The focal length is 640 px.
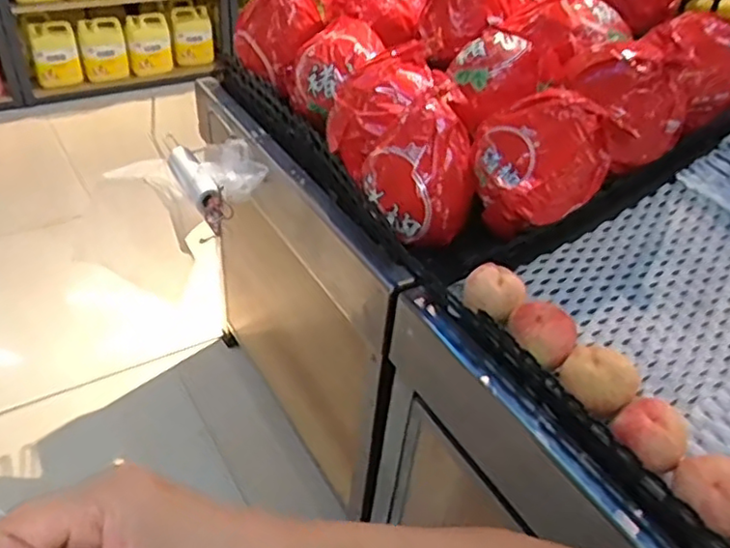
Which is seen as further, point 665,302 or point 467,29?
point 467,29

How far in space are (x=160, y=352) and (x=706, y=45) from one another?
1685mm

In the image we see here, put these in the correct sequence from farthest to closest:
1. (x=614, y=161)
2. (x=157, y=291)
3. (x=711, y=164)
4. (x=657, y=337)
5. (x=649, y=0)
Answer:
(x=157, y=291) > (x=649, y=0) > (x=711, y=164) > (x=614, y=161) > (x=657, y=337)

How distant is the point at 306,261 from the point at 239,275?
19.40 inches

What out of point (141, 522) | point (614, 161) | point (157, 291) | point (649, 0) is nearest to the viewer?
point (141, 522)

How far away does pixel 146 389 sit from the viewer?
6.280 ft

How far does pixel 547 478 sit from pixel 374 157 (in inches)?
20.67

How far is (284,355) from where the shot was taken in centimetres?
156.6

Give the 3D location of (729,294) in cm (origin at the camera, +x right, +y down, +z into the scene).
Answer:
(51.9, 2.9, 90.8)

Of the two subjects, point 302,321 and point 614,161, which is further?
point 302,321

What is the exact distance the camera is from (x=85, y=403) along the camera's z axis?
1.815 m

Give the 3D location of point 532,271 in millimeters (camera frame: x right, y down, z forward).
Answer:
(250, -4, 956)

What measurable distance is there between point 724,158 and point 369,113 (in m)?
0.625

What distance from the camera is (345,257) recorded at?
3.532 ft

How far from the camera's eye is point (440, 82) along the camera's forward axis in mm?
1004

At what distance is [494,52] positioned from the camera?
3.574ft

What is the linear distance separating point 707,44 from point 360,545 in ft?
3.738

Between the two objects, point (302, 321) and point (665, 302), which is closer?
point (665, 302)

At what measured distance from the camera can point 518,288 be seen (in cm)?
86.4

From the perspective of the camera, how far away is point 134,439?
71.46 inches

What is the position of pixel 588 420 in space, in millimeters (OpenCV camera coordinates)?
(254, 167, 725)

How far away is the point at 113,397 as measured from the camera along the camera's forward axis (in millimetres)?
1841

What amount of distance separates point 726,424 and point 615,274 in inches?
10.80
